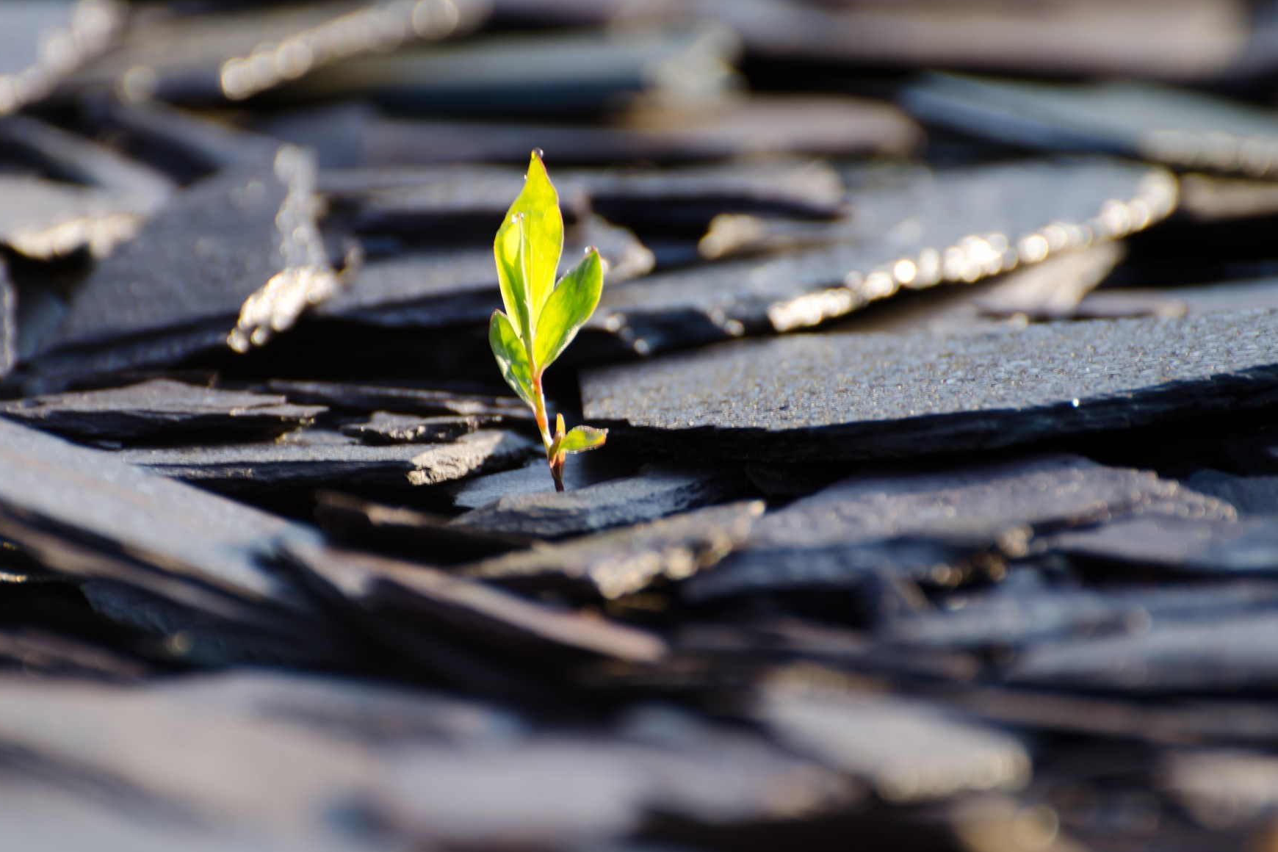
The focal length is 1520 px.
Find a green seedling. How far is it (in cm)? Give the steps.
Pixel: (541, 307)
Edges: (529, 158), (555, 488)
Span in the image = sqrt((555 - 529)^2 + (488 - 158)^2) = 331 px
Actual span: about 3.6 cm
Distance = focal length * actual span / span in the image = 1520 * 3.6 / 331 = 16.5 cm
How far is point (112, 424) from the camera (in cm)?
18.4
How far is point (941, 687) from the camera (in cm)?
14.5
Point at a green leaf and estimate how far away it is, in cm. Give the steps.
Pixel: (529, 250)
Edges: (526, 348), (538, 150)
Span in the image = sqrt((538 - 526)^2 + (348 - 150)^2) = 198 px
Actual span: about 2.2 cm
Distance = focal length * actual span / span in the image = 1520 * 2.2 / 198 = 16.9 cm
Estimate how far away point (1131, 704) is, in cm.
14.4
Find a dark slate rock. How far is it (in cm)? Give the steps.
Pixel: (613, 141)
Edges: (269, 129), (917, 129)
Span in the image = 917 - 269 = 648 px
Actual span: about 11.7 cm
Distance = focal length * actual span / span in the image = 1520 * 11.7 / 648 = 27.4 cm
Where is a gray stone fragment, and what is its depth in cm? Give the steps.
Pixel: (895, 245)
Edges: (595, 325), (1165, 178)
Span in the image = sqrt((1165 - 595)^2 + (325 - 178)^2) = 589 px
Actual span: about 8.6 cm
Distance = focal length * actual span / span in the image = 1520 * 8.6 / 589 = 22.2 cm
